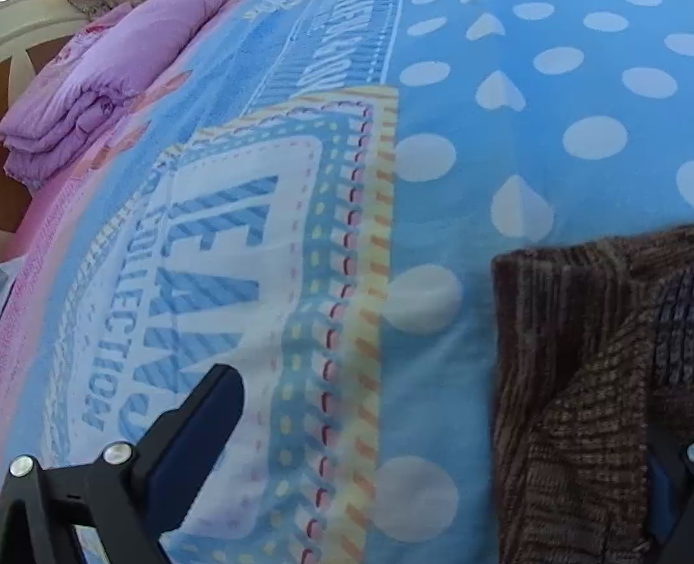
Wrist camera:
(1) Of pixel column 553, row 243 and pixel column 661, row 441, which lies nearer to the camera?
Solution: Pixel column 661, row 441.
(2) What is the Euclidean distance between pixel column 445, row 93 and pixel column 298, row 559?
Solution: 23.0 cm.
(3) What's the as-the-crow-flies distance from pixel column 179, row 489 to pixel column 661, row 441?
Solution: 10.9 cm.
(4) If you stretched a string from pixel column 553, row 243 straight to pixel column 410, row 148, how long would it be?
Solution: 8.8 cm.
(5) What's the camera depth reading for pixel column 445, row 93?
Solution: 19.8 cm.
